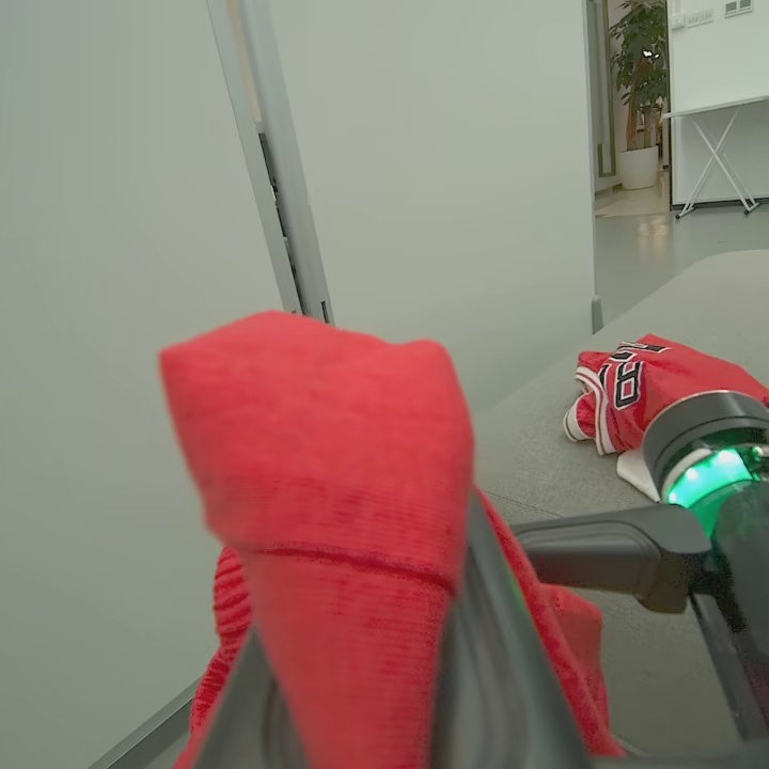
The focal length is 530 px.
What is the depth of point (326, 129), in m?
0.710
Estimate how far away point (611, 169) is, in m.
4.390
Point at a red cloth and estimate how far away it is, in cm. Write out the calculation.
Pixel: (654, 372)
Edge pixels: (567, 411), (738, 366)
Apparent size = √((738 − 567)² + (411 − 366)²) = 177 px
Physical size ≈ 16.2 cm
Distance from the camera = focal length × physical size ÷ apparent size = 530 × 16.2 ÷ 177 = 48.5 cm
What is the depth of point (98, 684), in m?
0.577
